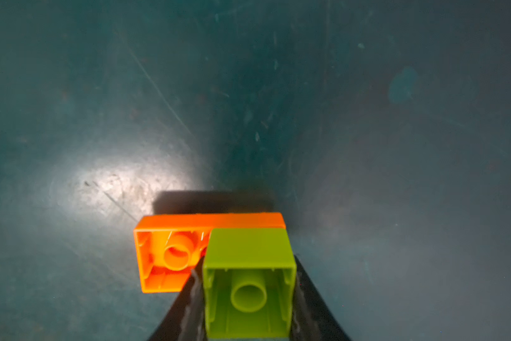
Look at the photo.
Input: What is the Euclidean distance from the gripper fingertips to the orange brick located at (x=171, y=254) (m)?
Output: Approx. 0.035 m
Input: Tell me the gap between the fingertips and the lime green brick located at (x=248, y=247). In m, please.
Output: Approx. 0.021 m
